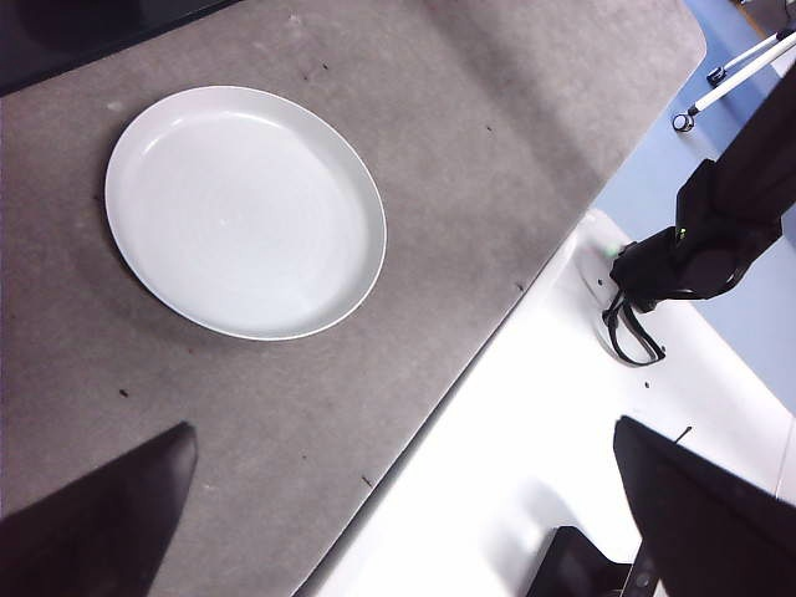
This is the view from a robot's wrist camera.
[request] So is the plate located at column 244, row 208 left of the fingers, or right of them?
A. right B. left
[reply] B. left
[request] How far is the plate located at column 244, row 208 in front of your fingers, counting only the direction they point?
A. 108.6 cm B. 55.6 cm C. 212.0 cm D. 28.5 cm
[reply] D. 28.5 cm
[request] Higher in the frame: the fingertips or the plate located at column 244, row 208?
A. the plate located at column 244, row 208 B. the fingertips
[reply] A. the plate located at column 244, row 208
